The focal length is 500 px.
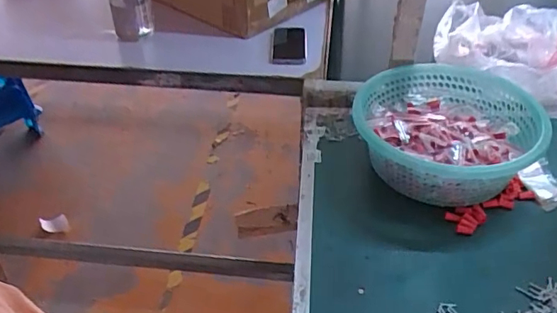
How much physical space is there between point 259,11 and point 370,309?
728mm

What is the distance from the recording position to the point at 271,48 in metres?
1.109

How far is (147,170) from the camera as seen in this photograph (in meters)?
1.962

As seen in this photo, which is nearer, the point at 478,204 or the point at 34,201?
the point at 478,204

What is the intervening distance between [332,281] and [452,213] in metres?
0.204

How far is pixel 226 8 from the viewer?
1.130 metres

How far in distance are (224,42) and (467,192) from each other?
0.652 m

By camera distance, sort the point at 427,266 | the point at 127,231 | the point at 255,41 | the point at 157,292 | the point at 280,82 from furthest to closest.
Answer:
the point at 127,231 > the point at 157,292 > the point at 255,41 > the point at 280,82 > the point at 427,266

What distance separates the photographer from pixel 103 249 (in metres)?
1.464

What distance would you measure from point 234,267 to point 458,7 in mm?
887

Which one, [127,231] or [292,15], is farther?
[127,231]

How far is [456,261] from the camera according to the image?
0.644 meters

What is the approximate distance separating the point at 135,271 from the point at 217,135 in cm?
76.3

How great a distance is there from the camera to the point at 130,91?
210.5 cm

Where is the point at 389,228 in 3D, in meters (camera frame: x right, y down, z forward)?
(0.154, 0.100, 0.693)

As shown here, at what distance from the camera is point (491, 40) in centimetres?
101.4

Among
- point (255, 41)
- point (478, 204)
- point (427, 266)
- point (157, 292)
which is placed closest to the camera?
point (427, 266)

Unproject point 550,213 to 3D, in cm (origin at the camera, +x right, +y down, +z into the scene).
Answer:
(38.8, 8.2, 70.6)

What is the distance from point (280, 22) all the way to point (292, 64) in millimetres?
158

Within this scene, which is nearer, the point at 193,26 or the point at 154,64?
the point at 154,64

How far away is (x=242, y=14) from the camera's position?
3.610 ft

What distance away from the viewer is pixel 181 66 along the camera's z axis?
3.397ft

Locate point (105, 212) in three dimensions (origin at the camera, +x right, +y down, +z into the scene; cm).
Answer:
(-64.6, 20.9, 190.3)
